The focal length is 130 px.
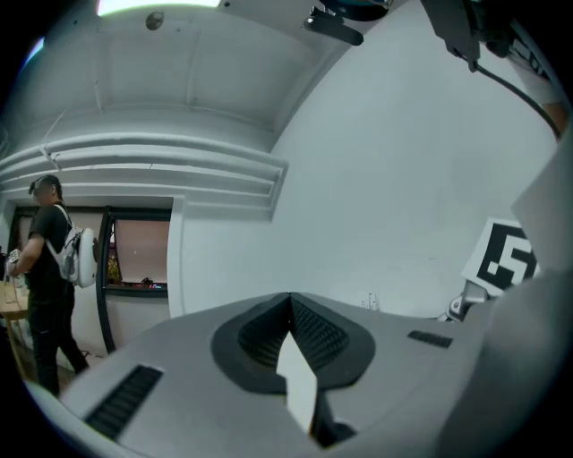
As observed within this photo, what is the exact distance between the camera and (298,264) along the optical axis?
3.240ft

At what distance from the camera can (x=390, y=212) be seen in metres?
0.47

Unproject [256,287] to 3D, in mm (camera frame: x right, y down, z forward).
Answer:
(-296, 587, 1229)

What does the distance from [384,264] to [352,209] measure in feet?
0.97

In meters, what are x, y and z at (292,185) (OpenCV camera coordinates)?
(0.043, -0.340, 1.068)

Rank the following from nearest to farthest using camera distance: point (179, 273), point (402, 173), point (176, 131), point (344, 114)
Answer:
point (402, 173) < point (344, 114) < point (179, 273) < point (176, 131)

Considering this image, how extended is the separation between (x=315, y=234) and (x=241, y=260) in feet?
2.51

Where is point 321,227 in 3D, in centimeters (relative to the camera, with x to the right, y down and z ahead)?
(21.2, 0.2, 80.5)

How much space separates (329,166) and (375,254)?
0.55 meters

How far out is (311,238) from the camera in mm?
881

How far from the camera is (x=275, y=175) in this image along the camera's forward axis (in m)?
1.30

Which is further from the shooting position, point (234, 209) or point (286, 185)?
point (234, 209)

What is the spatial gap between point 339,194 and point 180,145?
3.580 ft

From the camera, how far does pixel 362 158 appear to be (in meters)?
0.57

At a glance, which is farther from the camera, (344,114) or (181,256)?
(181,256)

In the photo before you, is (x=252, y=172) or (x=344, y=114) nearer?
(x=344, y=114)

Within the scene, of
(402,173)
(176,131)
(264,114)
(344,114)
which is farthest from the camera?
(264,114)

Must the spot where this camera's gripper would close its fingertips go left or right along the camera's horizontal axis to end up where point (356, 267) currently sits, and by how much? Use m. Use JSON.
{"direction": "right", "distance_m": 0.332}

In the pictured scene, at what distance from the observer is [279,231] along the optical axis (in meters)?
1.23

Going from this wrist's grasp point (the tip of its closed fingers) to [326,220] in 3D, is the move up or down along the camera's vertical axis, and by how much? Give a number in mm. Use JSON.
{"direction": "up", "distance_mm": 93}

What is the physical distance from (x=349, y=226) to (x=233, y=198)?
3.721 feet

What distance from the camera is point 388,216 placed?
48.5 cm

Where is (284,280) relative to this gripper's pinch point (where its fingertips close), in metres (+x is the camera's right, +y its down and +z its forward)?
(-0.033, 0.422, 1.047)

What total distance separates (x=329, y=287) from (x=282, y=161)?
107.3cm

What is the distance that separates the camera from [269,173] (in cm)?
125.7

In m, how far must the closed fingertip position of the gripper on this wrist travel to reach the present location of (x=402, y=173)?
0.61

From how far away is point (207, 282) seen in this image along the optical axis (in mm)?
1019
